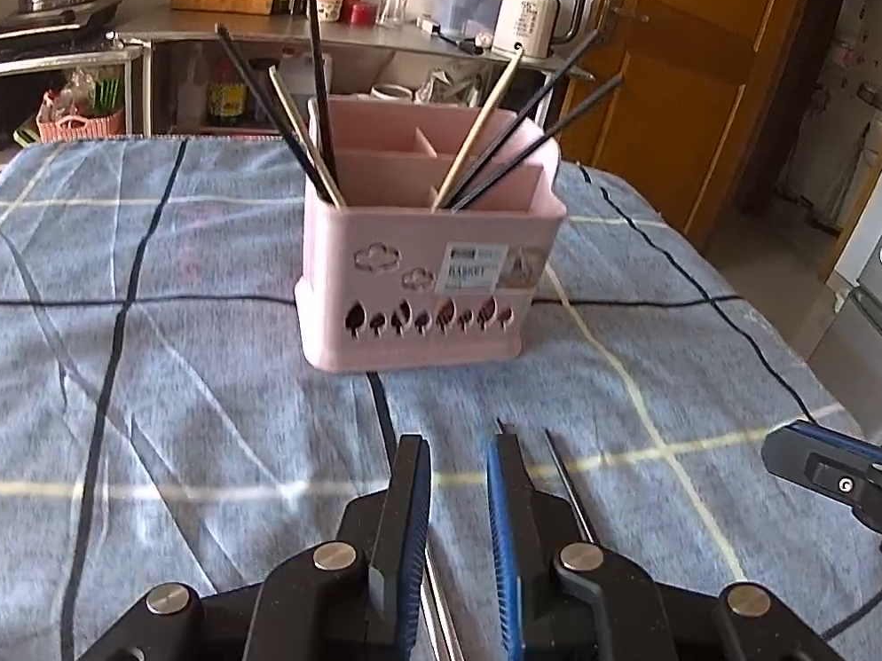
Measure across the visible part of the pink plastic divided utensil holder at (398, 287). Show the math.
True size: about 17.2 cm
Edges: (418, 365), (446, 106)
Size in pixels = sqrt((446 - 418)^2 + (365 - 106)^2) = 261 px
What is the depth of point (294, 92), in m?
1.431
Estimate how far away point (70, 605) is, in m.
0.164
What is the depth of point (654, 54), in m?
1.434
